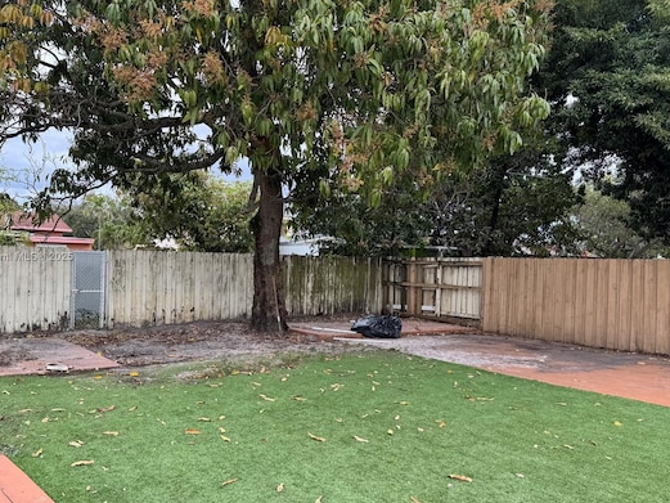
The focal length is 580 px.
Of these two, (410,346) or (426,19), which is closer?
(426,19)

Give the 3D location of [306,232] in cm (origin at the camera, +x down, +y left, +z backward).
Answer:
(-53, 78, -1588)

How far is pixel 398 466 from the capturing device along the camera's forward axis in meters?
3.81

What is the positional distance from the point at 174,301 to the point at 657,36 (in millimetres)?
10419

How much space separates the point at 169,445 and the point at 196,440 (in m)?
0.21

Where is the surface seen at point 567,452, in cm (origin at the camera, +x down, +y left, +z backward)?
(147, -170, -425)

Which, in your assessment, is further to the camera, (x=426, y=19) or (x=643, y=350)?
(x=643, y=350)

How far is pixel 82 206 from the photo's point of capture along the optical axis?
1884 centimetres

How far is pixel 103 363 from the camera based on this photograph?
7.06 m

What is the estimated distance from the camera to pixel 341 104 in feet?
23.3

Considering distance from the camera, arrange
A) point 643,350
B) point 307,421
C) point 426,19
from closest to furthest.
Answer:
point 307,421, point 426,19, point 643,350

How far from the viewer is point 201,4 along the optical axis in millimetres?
5696

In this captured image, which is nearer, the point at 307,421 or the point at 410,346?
the point at 307,421

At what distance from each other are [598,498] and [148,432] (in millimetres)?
3071

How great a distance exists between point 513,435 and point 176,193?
8991 millimetres

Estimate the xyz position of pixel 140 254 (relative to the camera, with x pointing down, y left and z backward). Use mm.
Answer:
(48, 3611, -10637)

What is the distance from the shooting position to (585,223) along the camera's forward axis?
74.4ft

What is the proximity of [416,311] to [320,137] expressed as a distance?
6.64 m

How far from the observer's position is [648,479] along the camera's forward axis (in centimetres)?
377

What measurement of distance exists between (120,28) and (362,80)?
2639 mm

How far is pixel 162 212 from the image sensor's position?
1246 cm

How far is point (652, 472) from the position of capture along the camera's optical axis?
12.8ft

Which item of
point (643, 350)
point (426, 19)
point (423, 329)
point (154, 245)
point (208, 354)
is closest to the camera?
point (426, 19)
